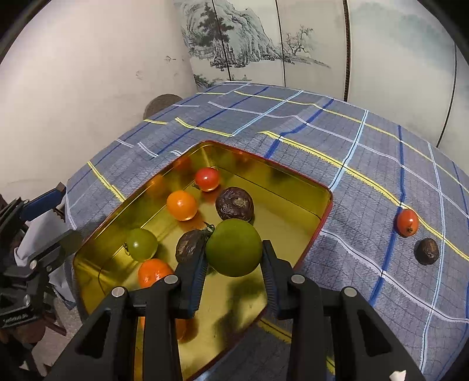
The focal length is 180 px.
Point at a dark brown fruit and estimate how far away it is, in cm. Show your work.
Position in the image: (233, 202)
Opposite edges: (215, 202), (253, 204)
Span in pixels = sqrt((253 - 215)^2 + (204 - 202)^2) = 38 px
Actual span: about 4.0 cm
Depth = focal length * actual span / span in pixels = 180 * 4.0 / 38 = 18.9 cm
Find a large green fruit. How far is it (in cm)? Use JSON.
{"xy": [233, 249], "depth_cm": 9.9}
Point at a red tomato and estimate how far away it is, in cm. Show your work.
Position in the image: (207, 178)
Opposite edges: (195, 179), (219, 179)
Span in pixels = 219 - 195 = 24 px
Actual span: about 3.0 cm
Depth = focal length * actual span / span in pixels = 180 * 3.0 / 24 = 22.5 cm
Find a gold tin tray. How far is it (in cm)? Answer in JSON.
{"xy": [292, 205], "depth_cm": 19.6}
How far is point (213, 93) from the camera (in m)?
0.520
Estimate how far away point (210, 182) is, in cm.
21.8
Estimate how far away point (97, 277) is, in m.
0.161
